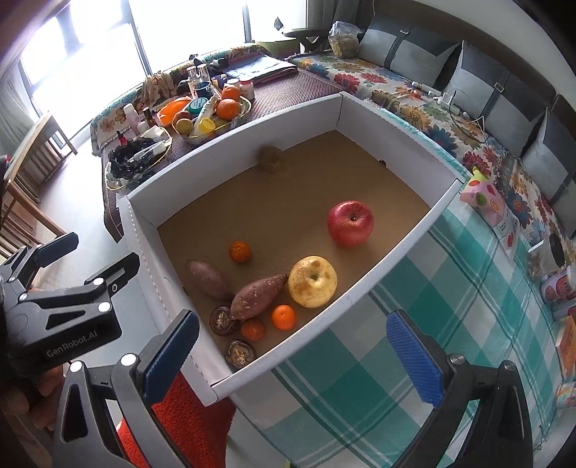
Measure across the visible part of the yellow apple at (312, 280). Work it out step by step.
Physical span ≈ 6.6 cm
Edge pixels: (297, 302), (328, 261)
Apparent span = sqrt((328 - 297)^2 + (302 - 261)^2) = 51 px
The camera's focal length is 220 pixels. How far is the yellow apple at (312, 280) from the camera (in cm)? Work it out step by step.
Distance = focal length * physical span / apparent span = 220 * 6.6 / 51 = 28.5 cm
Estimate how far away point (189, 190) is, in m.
0.349
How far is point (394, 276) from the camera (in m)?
0.324
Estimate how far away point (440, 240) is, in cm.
35.0
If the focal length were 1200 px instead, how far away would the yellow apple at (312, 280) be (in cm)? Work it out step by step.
Distance = focal length * physical span / apparent span = 1200 * 6.6 / 51 = 155.3 cm
